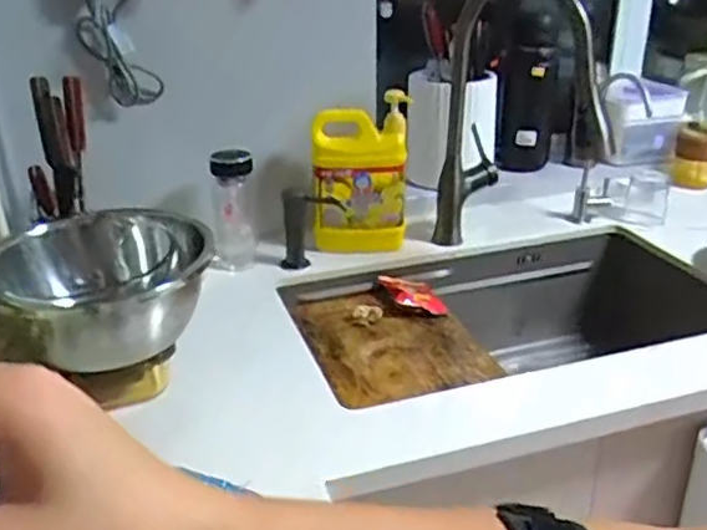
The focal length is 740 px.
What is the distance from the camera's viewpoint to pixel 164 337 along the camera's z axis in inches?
31.03

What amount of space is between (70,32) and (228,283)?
1.370ft

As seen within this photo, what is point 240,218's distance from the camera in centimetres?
114.4

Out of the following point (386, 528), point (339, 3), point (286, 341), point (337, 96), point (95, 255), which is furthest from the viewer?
point (337, 96)

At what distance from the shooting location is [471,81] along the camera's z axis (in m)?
1.267

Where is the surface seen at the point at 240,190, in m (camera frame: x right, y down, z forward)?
(-0.175, -0.115, 1.136)

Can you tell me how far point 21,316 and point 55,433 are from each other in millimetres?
525

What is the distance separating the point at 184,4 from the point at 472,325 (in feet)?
2.300

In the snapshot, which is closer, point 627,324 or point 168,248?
point 168,248

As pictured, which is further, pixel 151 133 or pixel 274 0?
pixel 151 133

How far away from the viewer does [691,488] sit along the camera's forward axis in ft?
2.974

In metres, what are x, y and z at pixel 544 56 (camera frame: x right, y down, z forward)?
(0.331, -0.361, 1.283)

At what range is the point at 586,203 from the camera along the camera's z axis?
4.253 feet

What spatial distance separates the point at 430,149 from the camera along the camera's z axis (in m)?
1.267

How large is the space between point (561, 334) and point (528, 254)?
0.573 feet

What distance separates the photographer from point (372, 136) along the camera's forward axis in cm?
112.4

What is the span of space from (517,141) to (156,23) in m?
0.683

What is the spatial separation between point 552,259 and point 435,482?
0.605 metres

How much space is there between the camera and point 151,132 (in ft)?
4.387

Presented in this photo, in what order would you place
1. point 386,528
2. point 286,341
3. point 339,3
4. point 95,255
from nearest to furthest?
1. point 386,528
2. point 95,255
3. point 286,341
4. point 339,3

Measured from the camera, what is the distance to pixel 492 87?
51.94 inches

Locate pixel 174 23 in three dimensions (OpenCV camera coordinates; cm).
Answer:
(-27.9, -37.8, 114.3)

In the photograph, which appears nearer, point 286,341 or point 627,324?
point 286,341
